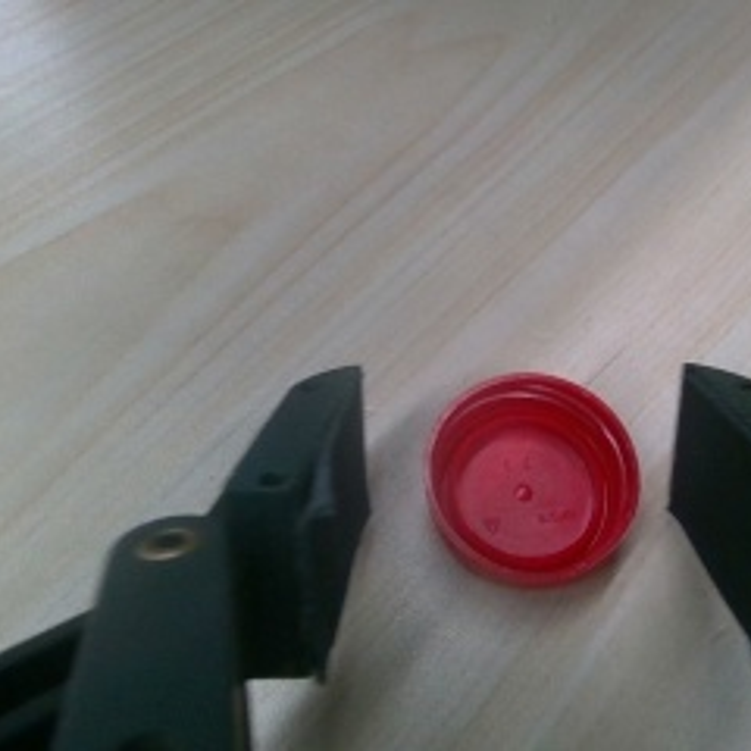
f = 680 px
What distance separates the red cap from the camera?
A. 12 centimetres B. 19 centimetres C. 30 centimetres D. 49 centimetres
A
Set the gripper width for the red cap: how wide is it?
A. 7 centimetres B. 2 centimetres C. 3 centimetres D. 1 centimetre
C
